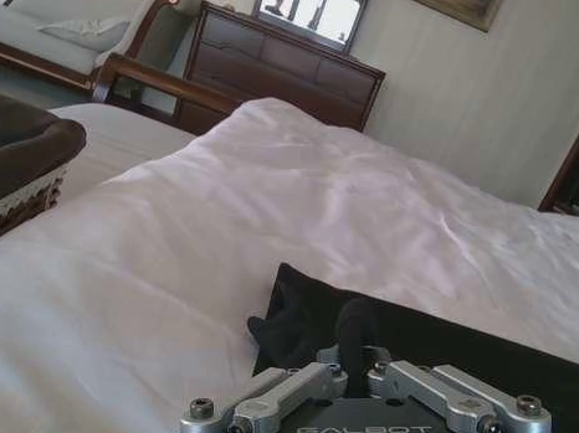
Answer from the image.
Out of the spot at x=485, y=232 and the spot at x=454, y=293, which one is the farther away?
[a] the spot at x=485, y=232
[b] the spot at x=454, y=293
a
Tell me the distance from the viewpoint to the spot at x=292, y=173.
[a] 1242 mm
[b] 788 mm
b
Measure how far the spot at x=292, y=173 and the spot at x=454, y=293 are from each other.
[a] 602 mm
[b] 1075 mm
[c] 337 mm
c
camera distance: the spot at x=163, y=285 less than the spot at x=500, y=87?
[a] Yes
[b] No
a
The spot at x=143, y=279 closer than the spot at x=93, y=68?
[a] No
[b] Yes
b
